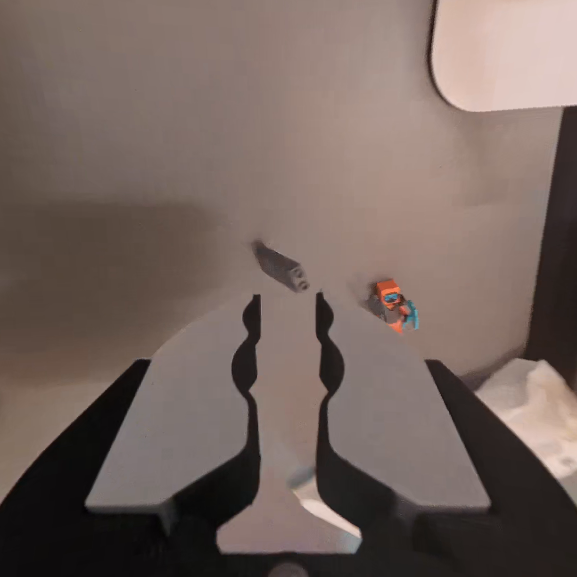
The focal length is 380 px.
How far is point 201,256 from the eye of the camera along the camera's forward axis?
0.805 ft

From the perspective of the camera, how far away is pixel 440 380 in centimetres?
8.7

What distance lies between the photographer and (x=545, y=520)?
5.8cm

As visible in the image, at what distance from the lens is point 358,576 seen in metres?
0.05

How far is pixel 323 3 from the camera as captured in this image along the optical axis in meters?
0.19

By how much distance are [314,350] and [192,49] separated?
19.8 cm

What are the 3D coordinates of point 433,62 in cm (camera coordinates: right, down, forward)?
(7.3, -11.1, 20.1)

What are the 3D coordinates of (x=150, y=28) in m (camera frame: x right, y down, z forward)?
(-0.065, -0.120, 0.190)

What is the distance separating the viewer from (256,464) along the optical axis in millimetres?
72

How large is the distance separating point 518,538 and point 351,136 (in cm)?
20.4

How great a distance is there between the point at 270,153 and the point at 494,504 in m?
0.20

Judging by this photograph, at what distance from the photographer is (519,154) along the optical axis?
23.0 cm

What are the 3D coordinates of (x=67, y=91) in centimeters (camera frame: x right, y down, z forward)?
(-11.0, -9.7, 19.9)

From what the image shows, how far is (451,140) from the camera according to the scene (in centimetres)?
22.3

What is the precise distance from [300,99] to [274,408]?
0.23m

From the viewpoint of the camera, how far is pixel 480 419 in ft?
0.25
